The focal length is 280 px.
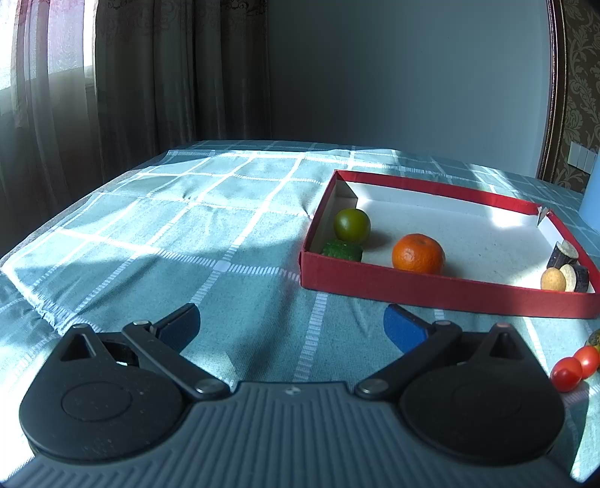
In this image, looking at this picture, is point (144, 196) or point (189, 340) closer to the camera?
point (189, 340)

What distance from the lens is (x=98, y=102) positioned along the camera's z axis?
1.804 ft

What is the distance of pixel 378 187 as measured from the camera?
338 millimetres

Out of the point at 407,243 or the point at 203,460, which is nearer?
the point at 203,460

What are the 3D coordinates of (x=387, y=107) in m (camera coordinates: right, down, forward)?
(0.392, -0.537, 1.015)

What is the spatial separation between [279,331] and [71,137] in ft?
2.63

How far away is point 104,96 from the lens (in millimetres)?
587

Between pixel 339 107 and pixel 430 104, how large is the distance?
39.1 cm

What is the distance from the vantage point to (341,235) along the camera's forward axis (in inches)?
9.70

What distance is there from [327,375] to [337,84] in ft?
3.90

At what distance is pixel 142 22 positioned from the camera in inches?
22.36

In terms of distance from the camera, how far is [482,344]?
0.235 feet

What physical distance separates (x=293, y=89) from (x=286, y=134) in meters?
0.23

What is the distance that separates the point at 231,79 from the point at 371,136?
0.65 meters

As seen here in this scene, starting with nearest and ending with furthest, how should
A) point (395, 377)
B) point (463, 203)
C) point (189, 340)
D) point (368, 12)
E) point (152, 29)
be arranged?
point (395, 377)
point (189, 340)
point (463, 203)
point (152, 29)
point (368, 12)

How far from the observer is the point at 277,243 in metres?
0.26

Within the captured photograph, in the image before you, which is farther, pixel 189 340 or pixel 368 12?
pixel 368 12

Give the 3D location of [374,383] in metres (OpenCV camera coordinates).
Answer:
(0.020, 0.036, 0.061)

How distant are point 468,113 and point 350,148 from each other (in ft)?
2.28

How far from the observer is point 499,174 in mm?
508

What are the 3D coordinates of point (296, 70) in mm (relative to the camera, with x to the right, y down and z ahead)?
(17, -761, 1105)

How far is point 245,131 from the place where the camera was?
1173mm

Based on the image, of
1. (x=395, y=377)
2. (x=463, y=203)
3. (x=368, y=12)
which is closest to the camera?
(x=395, y=377)
